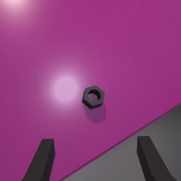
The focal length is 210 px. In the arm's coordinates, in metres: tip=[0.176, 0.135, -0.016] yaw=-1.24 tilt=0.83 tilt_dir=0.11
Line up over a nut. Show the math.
Nut: at (95, 92)
Going straight down, the gripper lands at: (76, 159)
Error right in the image ≈ 0.018 m
Error up in the image ≈ 0.064 m
Image right, in the arm's axes = (cos(yaw), sin(yaw)) = (cos(-1.24), sin(-1.24)) = (0.325, -0.946)
Image up, in the arm's axes = (-sin(yaw), cos(yaw)) = (0.946, 0.325)
Move = error right × image right + error up × image up = 0.018 × (0.325, -0.946) + 0.064 × (0.946, 0.325) = (0.066, 0.004) m
Goal = tip + move = (0.176, 0.135) + (0.066, 0.004) = (0.242, 0.139) m
Length of the move = √(0.066² + 0.004²) = 0.066 m
Lined up before moving (within 0.02 m)? 0.066 ≥ 0.02, so no
